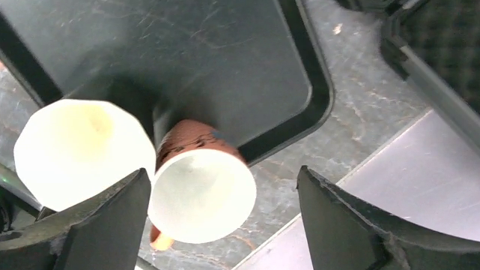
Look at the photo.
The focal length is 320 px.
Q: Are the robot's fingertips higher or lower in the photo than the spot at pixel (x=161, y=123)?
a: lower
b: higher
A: a: lower
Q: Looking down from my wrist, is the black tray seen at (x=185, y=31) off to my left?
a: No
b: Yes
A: b: Yes
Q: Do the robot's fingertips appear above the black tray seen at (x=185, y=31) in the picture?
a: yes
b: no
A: b: no
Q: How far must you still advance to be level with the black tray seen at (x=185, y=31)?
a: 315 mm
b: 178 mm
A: b: 178 mm
